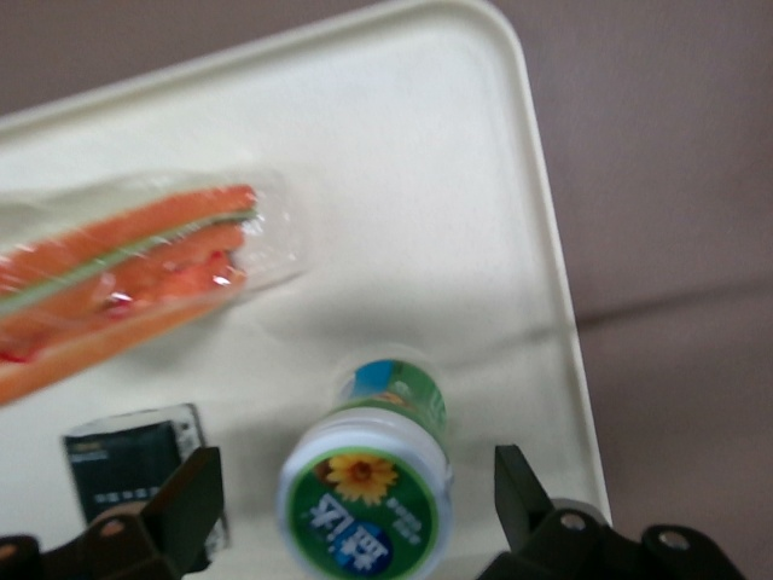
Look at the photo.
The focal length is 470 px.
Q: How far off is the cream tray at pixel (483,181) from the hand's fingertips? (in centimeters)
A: Around 11.9 cm
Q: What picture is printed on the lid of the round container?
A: The lid has a yellow flower printed on a green background.
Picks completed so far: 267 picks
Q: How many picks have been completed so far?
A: 267 picks
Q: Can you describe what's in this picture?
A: A pale tray on a brownish surface holds a wrapped orange item, a small dark packet and a white and green container, with black gripper fingers at the bottom edge.
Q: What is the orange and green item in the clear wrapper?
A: a wrapped sandwich, possibly a toy
